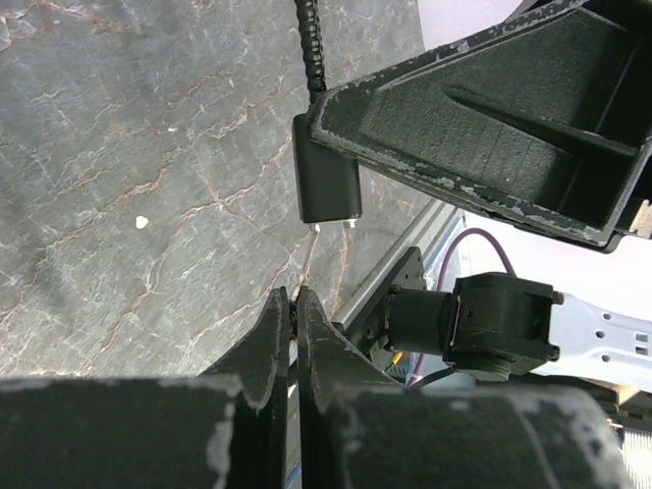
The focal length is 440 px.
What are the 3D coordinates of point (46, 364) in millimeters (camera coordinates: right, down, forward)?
(-122, 52, 184)

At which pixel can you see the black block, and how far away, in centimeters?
[325,183], 12.2 centimeters

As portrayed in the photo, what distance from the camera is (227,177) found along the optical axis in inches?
10.82

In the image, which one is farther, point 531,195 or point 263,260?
point 263,260

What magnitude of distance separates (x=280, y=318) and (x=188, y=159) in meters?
0.16

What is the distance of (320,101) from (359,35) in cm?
34.1

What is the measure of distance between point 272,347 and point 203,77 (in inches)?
8.32

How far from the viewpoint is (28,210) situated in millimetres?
177

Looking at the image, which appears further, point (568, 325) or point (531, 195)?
point (568, 325)

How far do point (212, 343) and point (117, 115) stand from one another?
0.14 m

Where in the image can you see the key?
[308, 267]

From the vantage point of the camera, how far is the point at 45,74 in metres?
0.18

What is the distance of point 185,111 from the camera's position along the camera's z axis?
0.25 m

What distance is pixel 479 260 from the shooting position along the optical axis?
728 millimetres

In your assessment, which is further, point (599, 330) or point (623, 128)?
point (599, 330)

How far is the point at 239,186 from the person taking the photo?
28.3 centimetres

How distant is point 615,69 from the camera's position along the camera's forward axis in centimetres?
12.2

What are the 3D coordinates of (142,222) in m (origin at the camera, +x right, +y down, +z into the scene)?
(-0.095, -0.011, 0.223)

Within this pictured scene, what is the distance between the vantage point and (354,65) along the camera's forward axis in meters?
0.41
